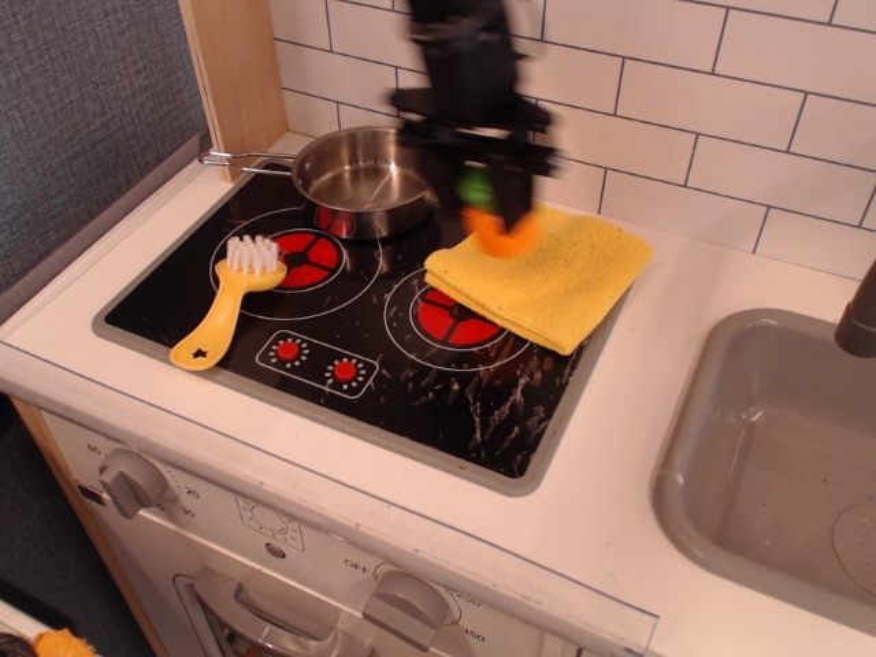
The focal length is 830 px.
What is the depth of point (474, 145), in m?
0.421
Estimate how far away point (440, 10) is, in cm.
37.5
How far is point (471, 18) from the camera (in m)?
0.377
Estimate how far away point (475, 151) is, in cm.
42.2
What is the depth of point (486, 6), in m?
0.389
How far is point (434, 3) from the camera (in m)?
0.374
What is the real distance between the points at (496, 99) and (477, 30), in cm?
4.1
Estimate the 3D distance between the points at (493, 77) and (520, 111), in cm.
2.2
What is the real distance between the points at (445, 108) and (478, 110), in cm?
1.7
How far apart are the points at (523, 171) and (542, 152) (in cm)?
1.6
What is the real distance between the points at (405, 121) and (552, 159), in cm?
9.4
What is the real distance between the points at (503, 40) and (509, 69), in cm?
1.5
